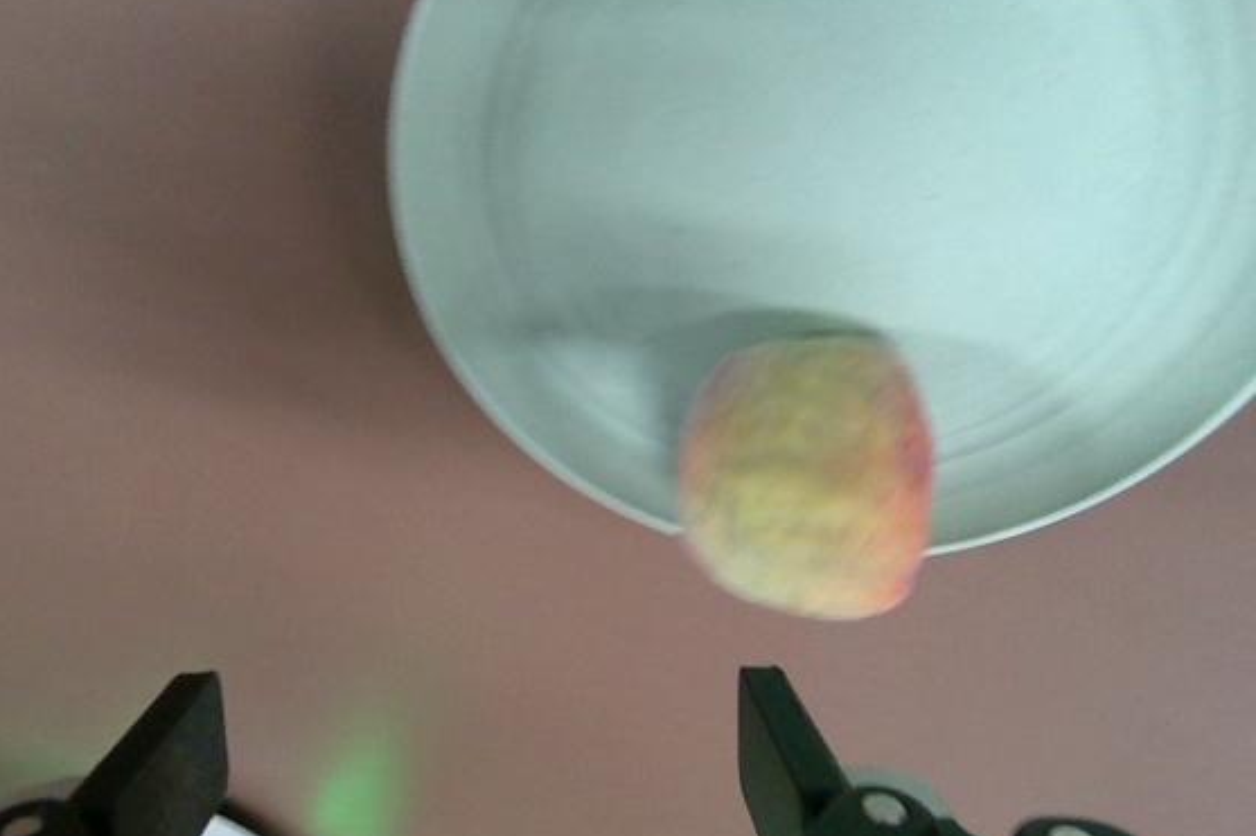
<question>In this image, is the yellowish-green fruit at pixel column 808, row 476 narrower than 10 cm? Write 1 for yes and 0 for no.</question>
<answer>1</answer>
